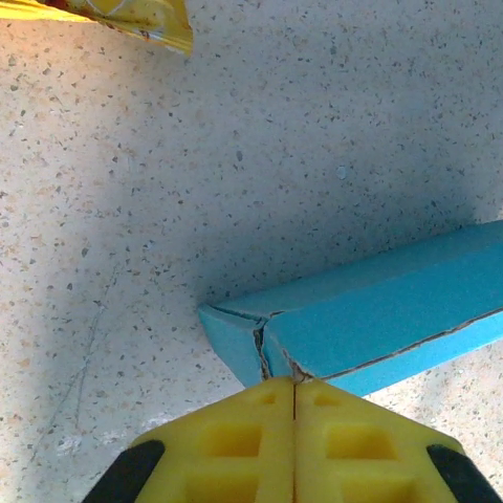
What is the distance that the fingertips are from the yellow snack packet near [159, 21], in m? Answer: 0.170 metres
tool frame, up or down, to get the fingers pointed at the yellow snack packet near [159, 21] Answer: up
